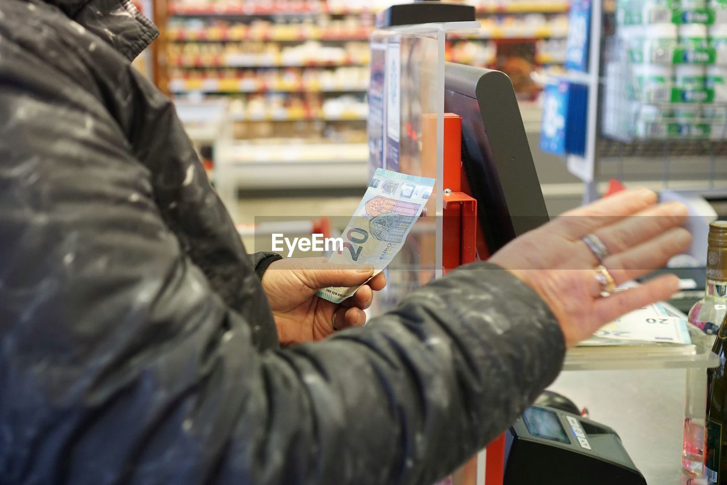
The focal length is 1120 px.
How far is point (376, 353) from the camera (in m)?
0.669
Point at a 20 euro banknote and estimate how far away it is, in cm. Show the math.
Pixel: (380, 223)
Opposite edges: (328, 299), (413, 175)
Apparent span = sqrt((413 - 328)**2 + (299 - 175)**2) = 150 px
Actual span ~ 12.3 cm
Depth = focal length * actual span / apparent span = 1120 * 12.3 / 150 = 91.8 cm
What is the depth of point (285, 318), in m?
0.971
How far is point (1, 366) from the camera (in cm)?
60.5
